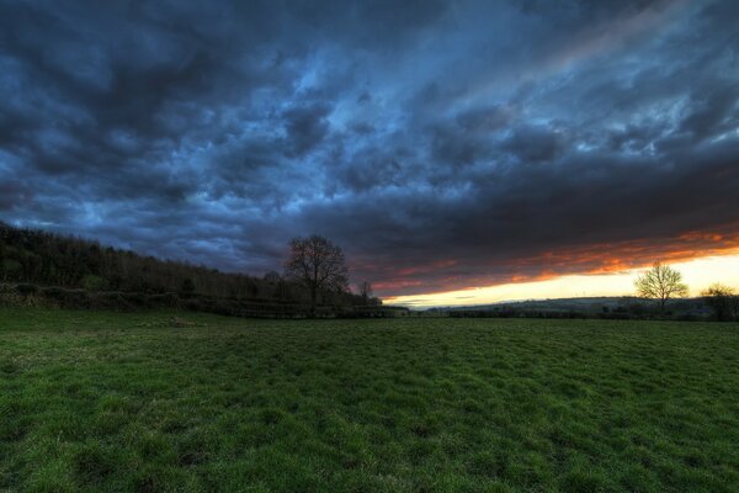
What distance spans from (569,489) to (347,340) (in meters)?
17.0

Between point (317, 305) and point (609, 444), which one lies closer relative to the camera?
point (609, 444)

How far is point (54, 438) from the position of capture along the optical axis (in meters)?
7.36

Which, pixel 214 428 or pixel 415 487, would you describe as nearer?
pixel 415 487

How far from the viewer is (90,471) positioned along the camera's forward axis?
6500 mm

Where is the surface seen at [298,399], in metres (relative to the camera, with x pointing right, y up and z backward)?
(-2.31, -4.99, -10.63)

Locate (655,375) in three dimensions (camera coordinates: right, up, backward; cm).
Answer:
(1346, -605, -1534)

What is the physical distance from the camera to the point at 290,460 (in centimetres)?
711

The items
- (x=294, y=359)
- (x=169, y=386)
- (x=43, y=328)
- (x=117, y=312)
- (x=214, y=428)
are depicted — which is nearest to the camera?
(x=214, y=428)

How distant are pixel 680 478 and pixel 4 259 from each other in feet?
260

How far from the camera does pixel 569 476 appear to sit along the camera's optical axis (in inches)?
285

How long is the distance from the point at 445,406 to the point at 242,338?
57.3 feet

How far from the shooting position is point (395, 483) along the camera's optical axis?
6578 mm

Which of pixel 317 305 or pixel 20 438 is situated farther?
pixel 317 305

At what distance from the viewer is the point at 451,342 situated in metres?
22.6

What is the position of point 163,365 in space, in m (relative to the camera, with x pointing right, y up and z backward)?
(-9.00, -5.18, -14.24)

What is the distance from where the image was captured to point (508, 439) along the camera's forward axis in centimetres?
877

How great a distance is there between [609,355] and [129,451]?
75.9 feet

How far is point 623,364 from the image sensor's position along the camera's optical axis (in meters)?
17.1

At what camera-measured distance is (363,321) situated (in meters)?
52.1

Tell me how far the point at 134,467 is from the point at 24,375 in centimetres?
881

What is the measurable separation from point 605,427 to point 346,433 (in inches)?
317

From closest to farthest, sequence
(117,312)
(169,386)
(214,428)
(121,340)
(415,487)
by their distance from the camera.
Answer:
(415,487), (214,428), (169,386), (121,340), (117,312)
